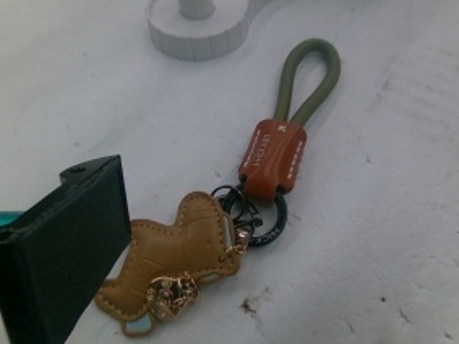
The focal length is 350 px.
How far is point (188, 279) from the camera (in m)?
0.129
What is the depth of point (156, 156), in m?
0.166
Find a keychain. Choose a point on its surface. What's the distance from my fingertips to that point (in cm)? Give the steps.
Where the fingertips would meet: at (292, 187), depth ≈ 11.4 cm
Keychain: at (185, 253), depth ≈ 13.0 cm
Forward = object depth − fingertip depth = 13.0 − 11.4 = 1.6 cm
Right of the fingertips ≈ -3.8 cm
Down from the fingertips ≈ 2.6 cm
Total distance = √(forward² + right² + down²) = √(1.6² + (-3.8)² + 2.6²) = 4.9 cm
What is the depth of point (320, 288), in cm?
13.6
